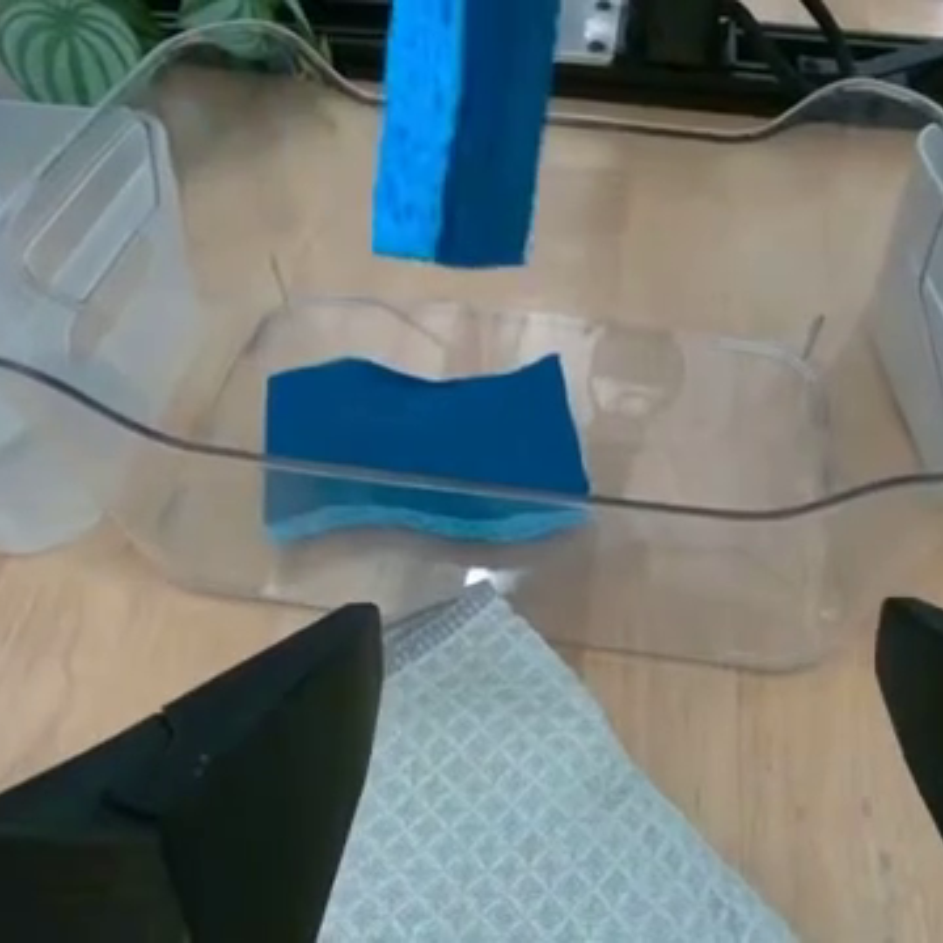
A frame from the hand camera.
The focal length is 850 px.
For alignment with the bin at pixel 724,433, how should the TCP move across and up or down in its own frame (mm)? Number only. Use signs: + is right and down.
56, 37
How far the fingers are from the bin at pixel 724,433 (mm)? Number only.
220
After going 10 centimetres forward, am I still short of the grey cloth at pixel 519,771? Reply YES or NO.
NO.
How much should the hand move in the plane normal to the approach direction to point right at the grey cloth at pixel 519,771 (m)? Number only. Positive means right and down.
-0.017, 0.087
